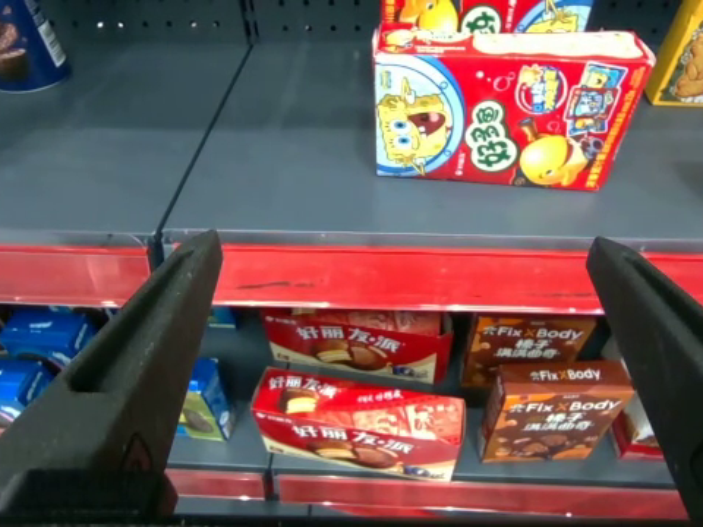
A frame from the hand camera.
### Is pixel column 221, row 72 farther from the camera than pixel column 608, row 79? Reply YES or NO.
YES

### Say whether pixel column 166, row 53 is located less than 20 centimeters from the camera that shot this. Reply YES or NO.
NO

### Can you see whether pixel column 563, row 346 or pixel column 517, row 101 is farther from the camera?
Pixel column 563, row 346

### Length of the straight line joining pixel column 608, row 79 and pixel column 62, row 182?
37.0 centimeters

